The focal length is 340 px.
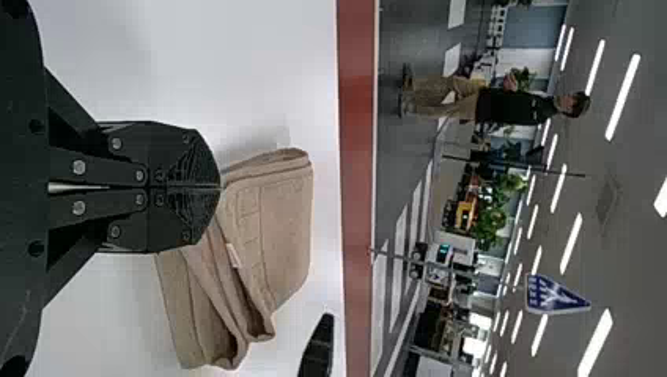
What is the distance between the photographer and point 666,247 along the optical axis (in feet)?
10.827

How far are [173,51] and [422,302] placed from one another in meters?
9.323

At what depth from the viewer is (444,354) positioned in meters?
8.709

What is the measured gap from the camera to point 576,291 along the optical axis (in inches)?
217.59

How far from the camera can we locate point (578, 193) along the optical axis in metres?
6.548

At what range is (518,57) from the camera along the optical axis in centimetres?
1298.9

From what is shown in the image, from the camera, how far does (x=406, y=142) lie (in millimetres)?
4556

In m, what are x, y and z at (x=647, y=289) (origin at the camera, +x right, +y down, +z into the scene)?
(3.242, 1.064, 3.491)

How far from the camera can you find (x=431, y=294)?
29.330 feet

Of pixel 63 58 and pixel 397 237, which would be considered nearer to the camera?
pixel 63 58

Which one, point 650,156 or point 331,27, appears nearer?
point 331,27

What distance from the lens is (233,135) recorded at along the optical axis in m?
0.357

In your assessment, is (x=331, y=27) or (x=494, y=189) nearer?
(x=331, y=27)

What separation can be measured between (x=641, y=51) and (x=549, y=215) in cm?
458.9

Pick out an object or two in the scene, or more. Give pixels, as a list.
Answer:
- towel (274,226)

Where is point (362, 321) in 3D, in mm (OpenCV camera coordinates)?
(348, 1614, 4083)

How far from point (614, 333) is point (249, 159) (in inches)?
207.62

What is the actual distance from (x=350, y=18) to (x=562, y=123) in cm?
911.1
